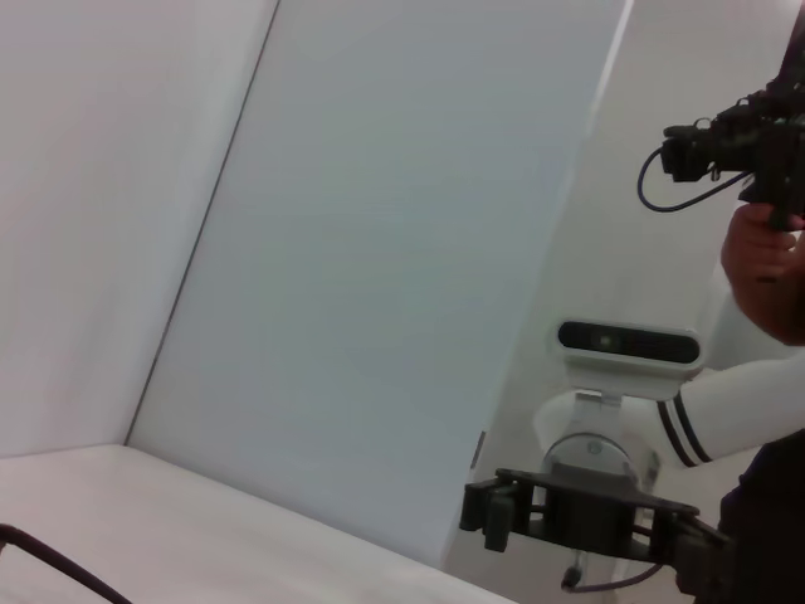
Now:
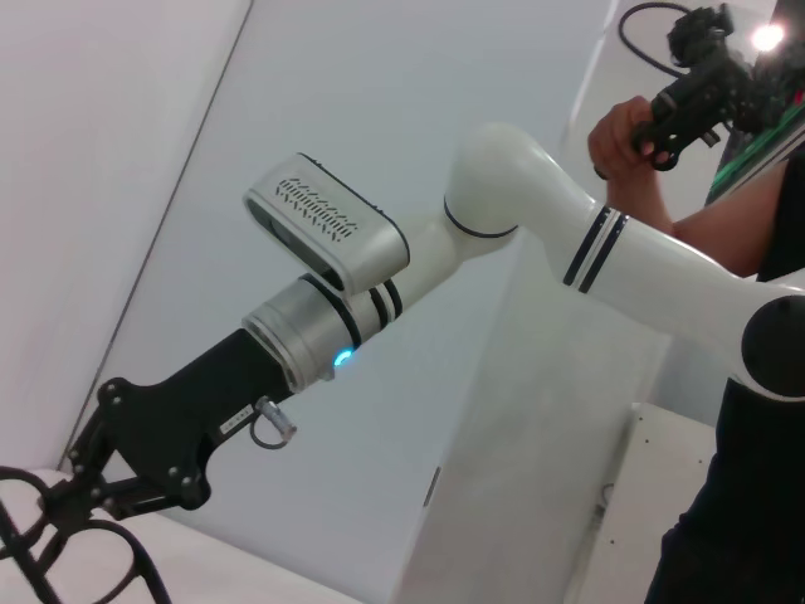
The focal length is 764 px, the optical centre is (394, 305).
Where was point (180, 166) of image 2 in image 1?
[218, 166]
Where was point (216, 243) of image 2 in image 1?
[257, 238]
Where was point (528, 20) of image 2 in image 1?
out of view
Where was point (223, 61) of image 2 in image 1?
[252, 61]
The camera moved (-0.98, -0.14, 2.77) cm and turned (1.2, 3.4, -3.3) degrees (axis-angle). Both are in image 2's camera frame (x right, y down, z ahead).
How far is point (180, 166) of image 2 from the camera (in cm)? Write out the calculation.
Match in image 1: (218, 166)
Lens distortion: small
With the camera's turn undone = (218, 166) rotated by (-1.2, -3.4, 3.3) degrees = (178, 169)
Shift in y = 169 - 166 = 3 px, too small to triangulate
Depth by eye: about 87.7 cm
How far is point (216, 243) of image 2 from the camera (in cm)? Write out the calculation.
Match in image 1: (257, 238)
Lens distortion: small
With the camera's turn undone = (257, 238) rotated by (-1.2, -3.4, 3.3) degrees = (214, 244)
Shift in x = 214 - 216 = -2 px, too small to triangulate
Depth by eye: about 87.5 cm
